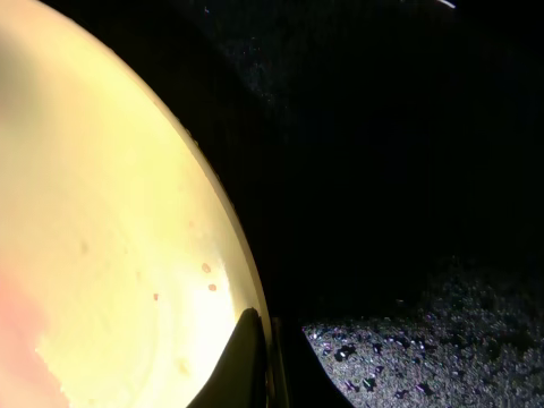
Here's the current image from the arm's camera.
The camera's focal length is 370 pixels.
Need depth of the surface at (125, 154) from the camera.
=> 10.8 cm.
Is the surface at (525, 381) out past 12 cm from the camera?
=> No.
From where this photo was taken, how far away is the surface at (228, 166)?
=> 9.9 cm.
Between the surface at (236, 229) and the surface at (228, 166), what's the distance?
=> 1.8 cm.
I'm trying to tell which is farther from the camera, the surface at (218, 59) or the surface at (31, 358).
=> The surface at (31, 358).
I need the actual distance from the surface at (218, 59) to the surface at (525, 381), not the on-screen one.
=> 11.0 cm.
